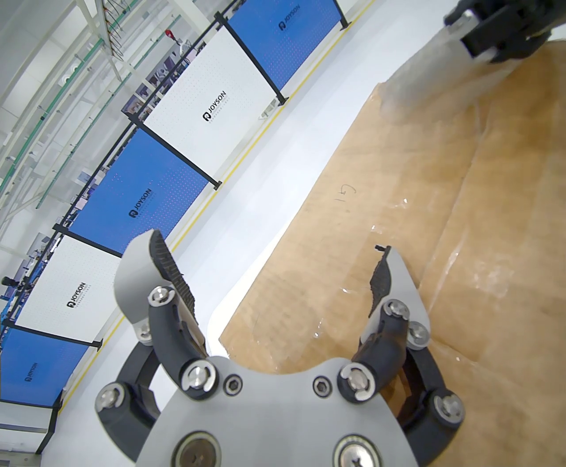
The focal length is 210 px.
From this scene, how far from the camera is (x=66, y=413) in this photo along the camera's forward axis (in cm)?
248.1

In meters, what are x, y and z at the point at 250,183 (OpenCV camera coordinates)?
(-0.257, -0.580, 2.236)

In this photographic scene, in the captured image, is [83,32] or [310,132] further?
[83,32]

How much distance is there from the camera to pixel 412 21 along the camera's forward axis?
6.148 feet

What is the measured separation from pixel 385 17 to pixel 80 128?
7620 mm

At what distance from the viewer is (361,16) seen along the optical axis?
278.3cm

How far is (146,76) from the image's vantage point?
6058 mm

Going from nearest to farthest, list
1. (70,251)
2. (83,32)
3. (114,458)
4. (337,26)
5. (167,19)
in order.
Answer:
(114,458) < (70,251) < (337,26) < (83,32) < (167,19)

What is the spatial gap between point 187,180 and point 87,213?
44.75 inches

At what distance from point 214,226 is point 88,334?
2.37 meters

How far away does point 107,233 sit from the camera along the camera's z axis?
2.40 m

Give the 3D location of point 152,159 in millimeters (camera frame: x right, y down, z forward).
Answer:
(-1388, -902, 2357)

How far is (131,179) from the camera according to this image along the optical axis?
7.622 feet

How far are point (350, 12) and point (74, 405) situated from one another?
649.0 centimetres

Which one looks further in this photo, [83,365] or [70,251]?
[83,365]

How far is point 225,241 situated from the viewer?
1.96m

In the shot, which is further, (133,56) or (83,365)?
(133,56)

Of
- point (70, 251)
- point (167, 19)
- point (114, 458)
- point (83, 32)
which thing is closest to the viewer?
point (114, 458)

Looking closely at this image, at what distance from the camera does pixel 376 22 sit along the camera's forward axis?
7.745 ft

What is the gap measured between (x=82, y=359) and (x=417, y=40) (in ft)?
17.76

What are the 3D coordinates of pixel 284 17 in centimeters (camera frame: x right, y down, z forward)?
(12.1, -269.8, 241.3)

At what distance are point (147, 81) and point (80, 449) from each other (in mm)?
8379

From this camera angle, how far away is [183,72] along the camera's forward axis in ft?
7.13
